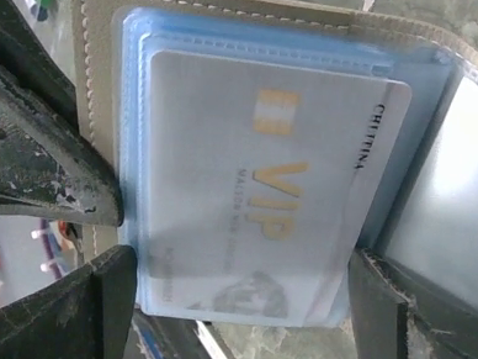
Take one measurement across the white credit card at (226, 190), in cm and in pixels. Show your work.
Real size ≈ 5.4 cm
Edge pixels: (145, 179), (367, 209)
Apparent size = √((367 − 145)² + (209 − 179)²) = 224 px
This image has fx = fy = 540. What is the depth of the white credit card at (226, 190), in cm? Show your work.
Distance from the camera = focal length × real size ÷ apparent size = 540 × 5.4 ÷ 224 = 13.0 cm
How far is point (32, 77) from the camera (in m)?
0.14
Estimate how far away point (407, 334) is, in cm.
9.2
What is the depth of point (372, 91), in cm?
11.2
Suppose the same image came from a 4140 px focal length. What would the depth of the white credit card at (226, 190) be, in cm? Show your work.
Distance from the camera = focal length × real size ÷ apparent size = 4140 × 5.4 ÷ 224 = 99.8 cm
